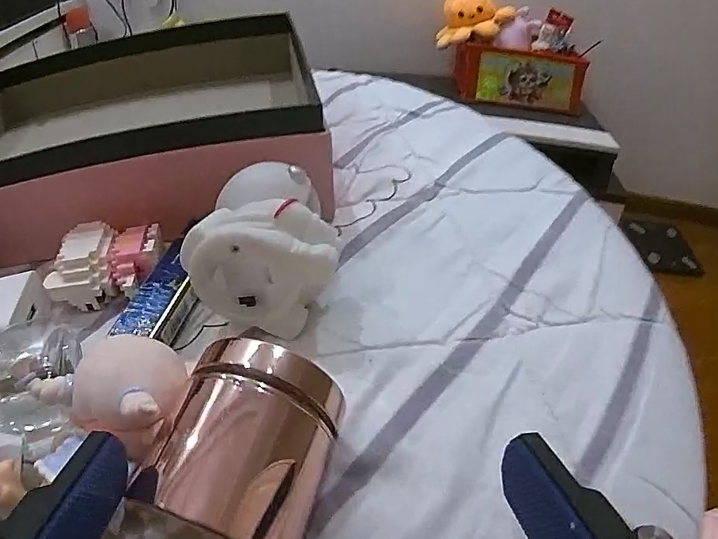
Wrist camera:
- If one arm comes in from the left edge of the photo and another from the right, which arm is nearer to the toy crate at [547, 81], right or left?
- Right
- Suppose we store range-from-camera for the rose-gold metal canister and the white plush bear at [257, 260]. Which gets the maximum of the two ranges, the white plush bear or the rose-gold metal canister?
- The white plush bear
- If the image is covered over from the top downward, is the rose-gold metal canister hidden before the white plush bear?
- No
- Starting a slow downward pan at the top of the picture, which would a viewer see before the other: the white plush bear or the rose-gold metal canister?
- The white plush bear
